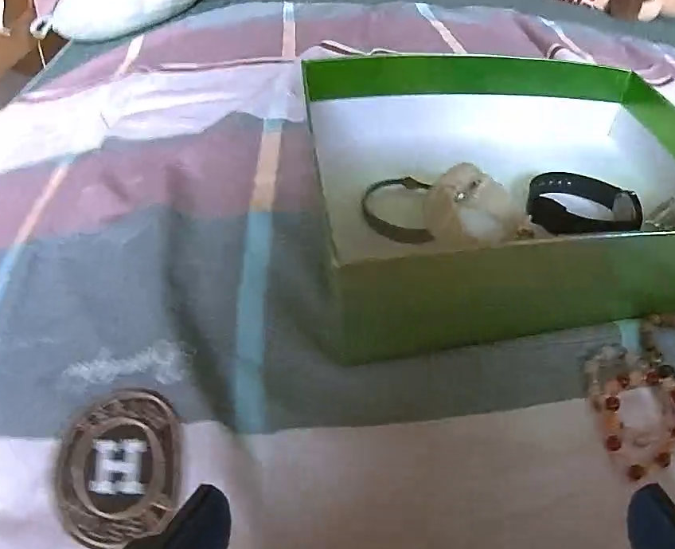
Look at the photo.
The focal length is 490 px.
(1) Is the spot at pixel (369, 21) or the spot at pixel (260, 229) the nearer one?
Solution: The spot at pixel (260, 229)
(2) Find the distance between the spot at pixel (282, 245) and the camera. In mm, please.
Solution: 295 millimeters
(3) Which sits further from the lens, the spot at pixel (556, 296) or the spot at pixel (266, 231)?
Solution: The spot at pixel (266, 231)
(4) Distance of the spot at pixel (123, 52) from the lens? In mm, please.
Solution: 553 millimeters
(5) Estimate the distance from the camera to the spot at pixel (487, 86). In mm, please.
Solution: 346 millimeters
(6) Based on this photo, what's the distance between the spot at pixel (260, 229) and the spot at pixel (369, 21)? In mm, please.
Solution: 404 millimeters
